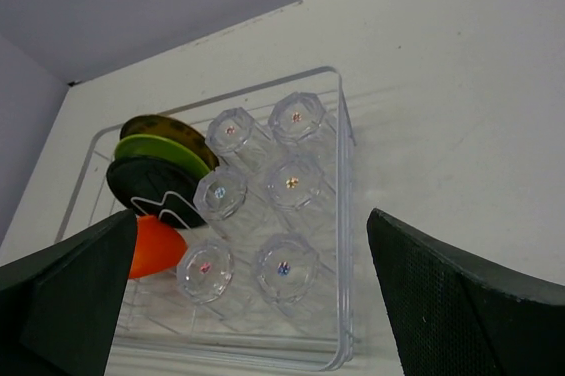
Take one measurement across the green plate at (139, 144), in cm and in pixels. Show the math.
True size ≈ 11.6 cm
Opposite edges: (119, 143), (204, 163)
Size in pixels = √((204 - 119)² + (163 - 143)²) = 87 px
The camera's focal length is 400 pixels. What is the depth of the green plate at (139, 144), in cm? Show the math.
Depth = focal length × true size / size in pixels = 400 × 11.6 / 87 = 53.3 cm
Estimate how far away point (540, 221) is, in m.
0.36
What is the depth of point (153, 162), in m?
0.48
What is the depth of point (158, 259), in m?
0.45
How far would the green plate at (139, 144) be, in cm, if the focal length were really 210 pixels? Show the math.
Depth = focal length × true size / size in pixels = 210 × 11.6 / 87 = 28.0 cm
